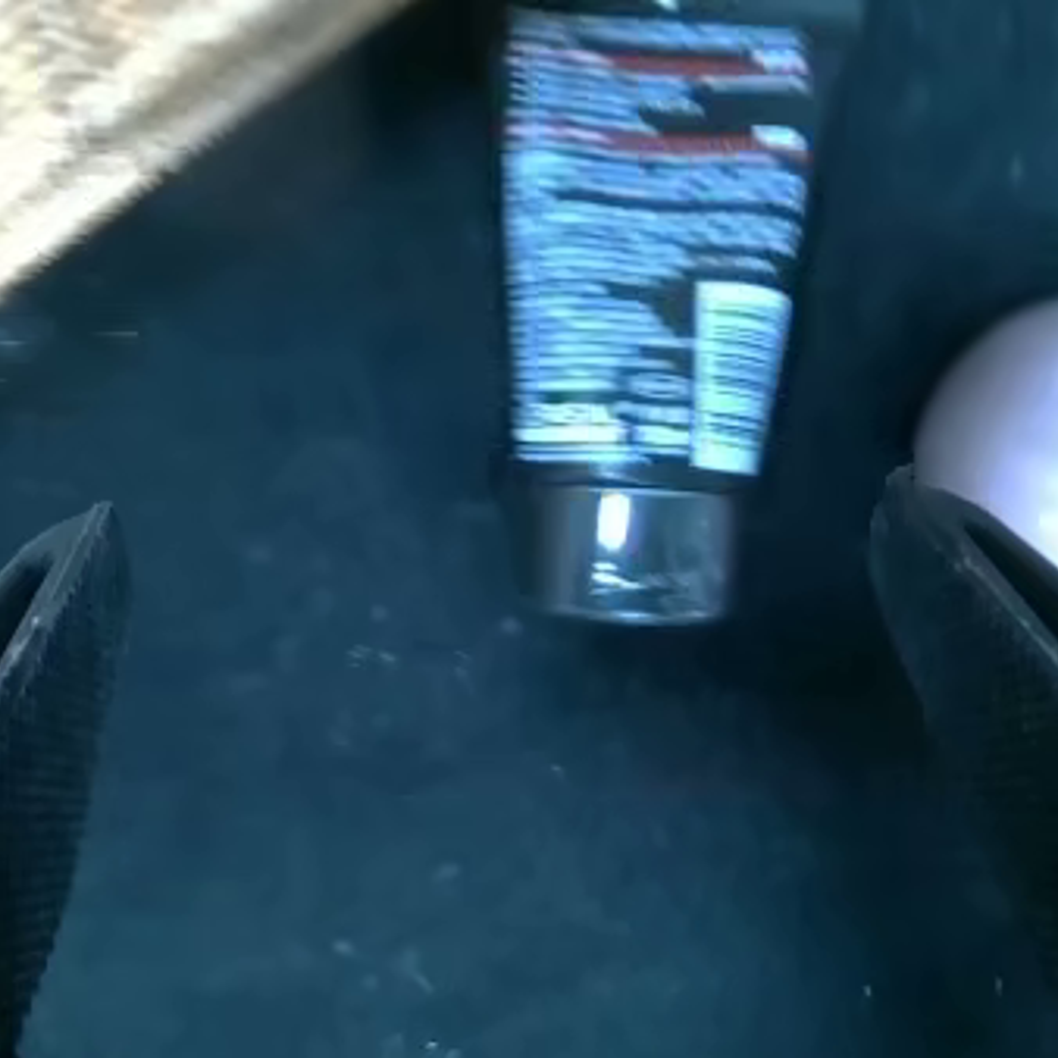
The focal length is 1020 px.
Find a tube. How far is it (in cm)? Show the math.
Location: (665, 104)
Opposite edges: (507, 302), (791, 315)
Apparent size = √((791 − 507)² + (315 − 302)²) = 284 px
Actual size ≈ 5.6 cm
Depth = focal length × actual size ÷ apparent size = 1020 × 5.6 ÷ 284 = 20.1 cm
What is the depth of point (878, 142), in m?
0.214
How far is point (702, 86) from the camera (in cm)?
20.2
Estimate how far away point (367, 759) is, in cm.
26.2
